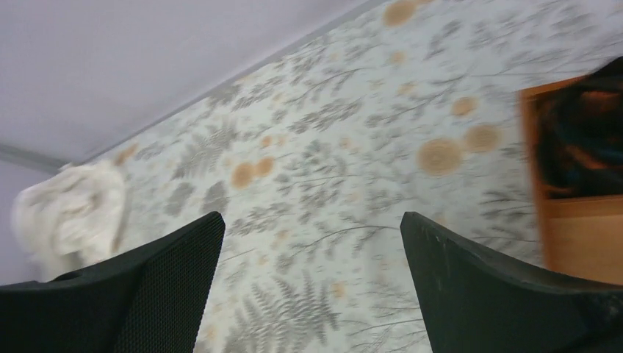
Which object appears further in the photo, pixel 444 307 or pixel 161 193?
pixel 161 193

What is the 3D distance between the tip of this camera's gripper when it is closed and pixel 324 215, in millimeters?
205

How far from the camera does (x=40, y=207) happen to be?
23.36 inches

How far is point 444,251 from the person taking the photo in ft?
0.335

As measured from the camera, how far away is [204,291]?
12.6 cm

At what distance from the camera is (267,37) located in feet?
1.581

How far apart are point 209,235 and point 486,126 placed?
267 millimetres

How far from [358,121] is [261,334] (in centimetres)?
26.2

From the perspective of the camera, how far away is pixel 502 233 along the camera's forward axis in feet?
0.839

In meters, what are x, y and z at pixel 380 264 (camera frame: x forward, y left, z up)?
(0.301, -0.063, -0.080)

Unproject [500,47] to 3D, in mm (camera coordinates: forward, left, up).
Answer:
(307, -181, 129)

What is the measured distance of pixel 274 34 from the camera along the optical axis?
47.7 cm

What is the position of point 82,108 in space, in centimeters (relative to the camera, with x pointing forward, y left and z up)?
(61.0, 45.0, 13.9)

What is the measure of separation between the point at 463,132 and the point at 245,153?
0.290 m

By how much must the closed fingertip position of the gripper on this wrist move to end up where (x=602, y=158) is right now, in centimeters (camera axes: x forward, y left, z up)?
(2.8, -16.4, 3.1)

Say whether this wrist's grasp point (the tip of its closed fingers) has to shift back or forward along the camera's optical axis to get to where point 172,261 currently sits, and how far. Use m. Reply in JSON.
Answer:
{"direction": "back", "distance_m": 0.052}

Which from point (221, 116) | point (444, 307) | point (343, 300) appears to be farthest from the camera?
point (221, 116)

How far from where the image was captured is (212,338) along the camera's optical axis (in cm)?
38.1

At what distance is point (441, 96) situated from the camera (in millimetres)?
323

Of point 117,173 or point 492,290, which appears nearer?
point 492,290

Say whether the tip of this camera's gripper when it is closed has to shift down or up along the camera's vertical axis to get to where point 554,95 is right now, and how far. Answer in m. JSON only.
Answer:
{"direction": "up", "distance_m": 0.075}

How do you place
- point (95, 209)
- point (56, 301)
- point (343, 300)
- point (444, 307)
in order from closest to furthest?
point (56, 301) < point (444, 307) < point (343, 300) < point (95, 209)

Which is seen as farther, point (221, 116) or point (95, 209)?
point (95, 209)

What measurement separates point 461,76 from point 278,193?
243mm

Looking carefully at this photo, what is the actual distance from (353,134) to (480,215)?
0.161 m

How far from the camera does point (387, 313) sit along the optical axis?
0.284 meters

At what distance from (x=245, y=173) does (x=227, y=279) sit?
143 mm
